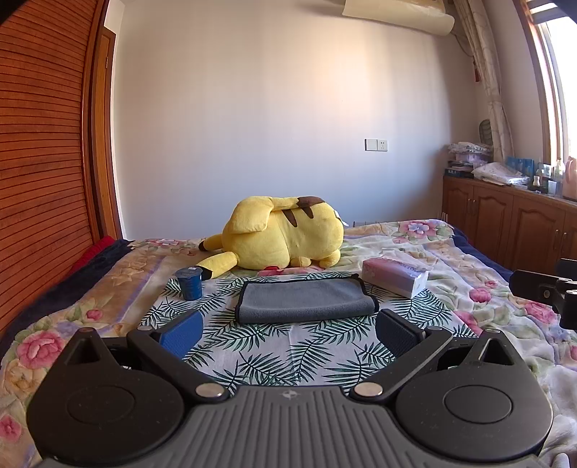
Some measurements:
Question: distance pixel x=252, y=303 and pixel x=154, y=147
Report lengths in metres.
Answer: About 1.628 metres, straight-line.

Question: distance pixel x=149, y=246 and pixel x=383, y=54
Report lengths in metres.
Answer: About 1.981 metres, straight-line.

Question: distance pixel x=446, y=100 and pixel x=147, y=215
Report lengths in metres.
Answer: About 2.495 metres, straight-line.

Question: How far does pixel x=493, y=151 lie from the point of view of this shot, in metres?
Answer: The depth is 1.419 metres.

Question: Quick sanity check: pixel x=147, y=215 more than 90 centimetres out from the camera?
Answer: yep

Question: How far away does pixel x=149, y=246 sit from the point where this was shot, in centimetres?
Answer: 96.3 centimetres.

